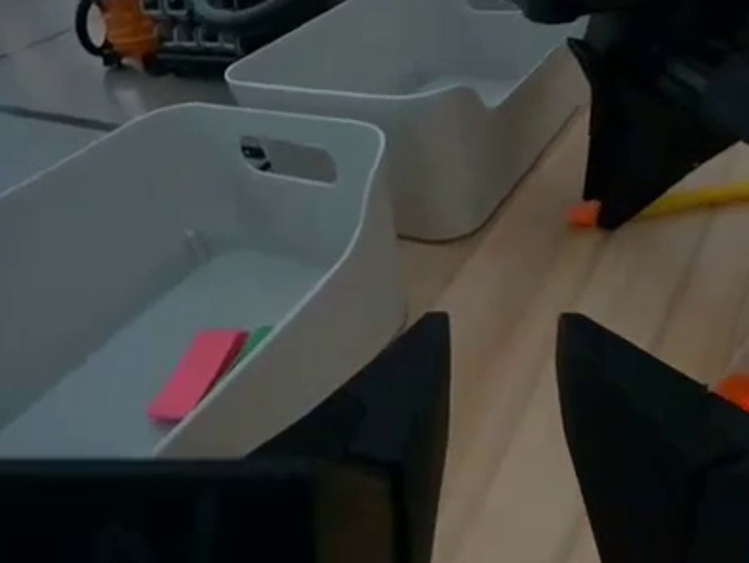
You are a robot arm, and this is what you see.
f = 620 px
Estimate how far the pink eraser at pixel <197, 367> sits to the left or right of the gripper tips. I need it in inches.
left 4.5
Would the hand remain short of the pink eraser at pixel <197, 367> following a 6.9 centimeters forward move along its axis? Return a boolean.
True
